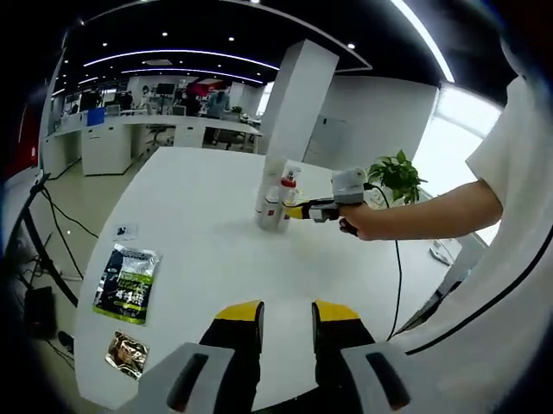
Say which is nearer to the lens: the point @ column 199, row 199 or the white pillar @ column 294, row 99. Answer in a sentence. The point @ column 199, row 199 is closer.
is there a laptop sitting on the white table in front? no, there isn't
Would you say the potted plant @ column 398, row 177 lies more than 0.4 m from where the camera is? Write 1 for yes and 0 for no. 1
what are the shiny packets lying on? the shiny packets are lying on the white table.
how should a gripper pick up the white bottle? grip it gently around the body and keep it upright so it doesn't tip or spill.
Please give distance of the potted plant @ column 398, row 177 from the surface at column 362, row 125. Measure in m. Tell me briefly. Close to 2.25 m.
